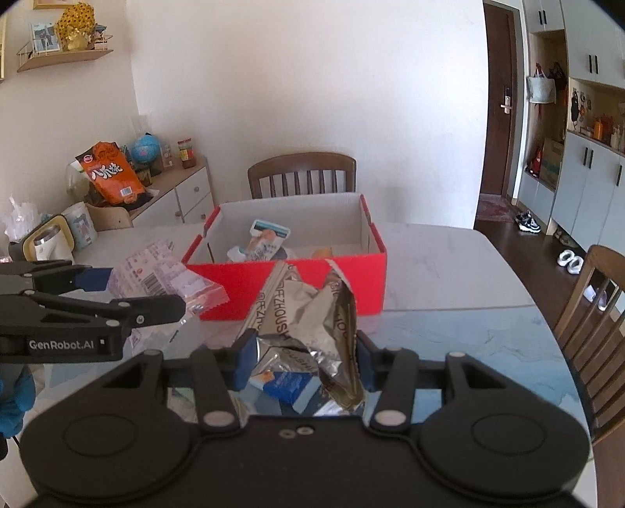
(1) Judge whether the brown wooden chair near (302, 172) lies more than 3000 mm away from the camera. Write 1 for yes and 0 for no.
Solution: 0
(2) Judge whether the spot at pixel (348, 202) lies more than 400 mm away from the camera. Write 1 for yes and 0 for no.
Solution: 1
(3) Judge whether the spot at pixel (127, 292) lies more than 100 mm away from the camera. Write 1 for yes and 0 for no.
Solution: 1
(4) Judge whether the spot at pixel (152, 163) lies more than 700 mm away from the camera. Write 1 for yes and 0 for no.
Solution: 1
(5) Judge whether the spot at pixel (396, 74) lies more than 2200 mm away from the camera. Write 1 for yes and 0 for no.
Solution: 0
